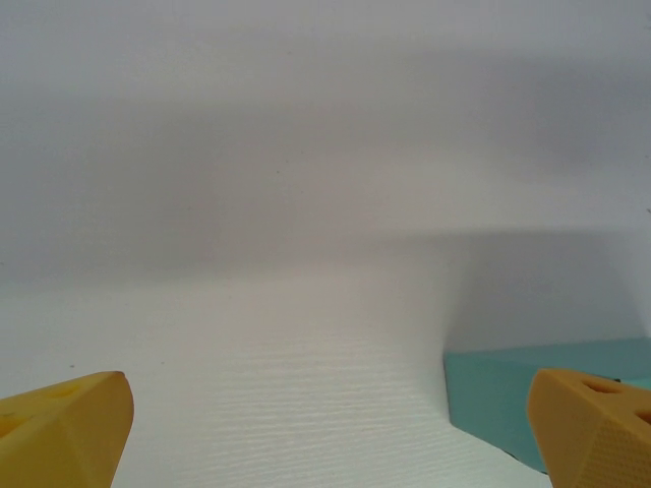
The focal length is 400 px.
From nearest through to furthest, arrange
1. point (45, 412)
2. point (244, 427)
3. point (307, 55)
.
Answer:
point (45, 412) < point (244, 427) < point (307, 55)

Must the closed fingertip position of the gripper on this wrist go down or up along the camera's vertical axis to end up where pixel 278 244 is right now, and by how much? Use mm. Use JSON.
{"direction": "up", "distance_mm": 34}

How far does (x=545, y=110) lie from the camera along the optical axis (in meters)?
0.284

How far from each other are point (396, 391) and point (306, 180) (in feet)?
0.420

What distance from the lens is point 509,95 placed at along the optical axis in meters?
0.279

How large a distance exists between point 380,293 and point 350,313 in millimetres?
22

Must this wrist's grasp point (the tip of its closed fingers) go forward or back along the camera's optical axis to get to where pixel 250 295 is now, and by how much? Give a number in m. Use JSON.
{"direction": "forward", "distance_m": 0.117}

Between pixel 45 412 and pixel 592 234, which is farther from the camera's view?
pixel 592 234

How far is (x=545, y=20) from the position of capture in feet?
0.993

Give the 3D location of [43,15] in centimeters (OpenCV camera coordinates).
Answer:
(-15.2, -12.4, 21.5)

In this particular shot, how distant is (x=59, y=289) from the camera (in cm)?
19.0

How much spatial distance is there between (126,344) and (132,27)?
17.6 cm

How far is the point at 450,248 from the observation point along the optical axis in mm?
243

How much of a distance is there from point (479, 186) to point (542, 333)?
100 mm

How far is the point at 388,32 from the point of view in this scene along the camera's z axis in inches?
10.47

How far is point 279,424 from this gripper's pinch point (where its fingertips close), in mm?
123

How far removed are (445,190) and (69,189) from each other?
21.1cm

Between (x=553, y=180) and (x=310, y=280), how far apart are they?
185mm

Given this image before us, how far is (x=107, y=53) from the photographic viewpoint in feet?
0.718

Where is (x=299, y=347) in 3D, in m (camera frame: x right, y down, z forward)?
(-0.012, 0.054, 0.210)

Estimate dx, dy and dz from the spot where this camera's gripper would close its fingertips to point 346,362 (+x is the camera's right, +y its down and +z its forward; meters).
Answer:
(0.011, 0.029, 0.121)

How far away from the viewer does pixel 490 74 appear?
27.9 centimetres

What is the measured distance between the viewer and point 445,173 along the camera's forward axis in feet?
0.831

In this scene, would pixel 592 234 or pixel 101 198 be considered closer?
pixel 101 198

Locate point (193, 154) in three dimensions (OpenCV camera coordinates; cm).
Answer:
(-7.1, -5.0, 21.9)

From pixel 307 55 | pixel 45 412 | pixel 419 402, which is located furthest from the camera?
pixel 307 55

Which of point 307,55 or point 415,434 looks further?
point 307,55
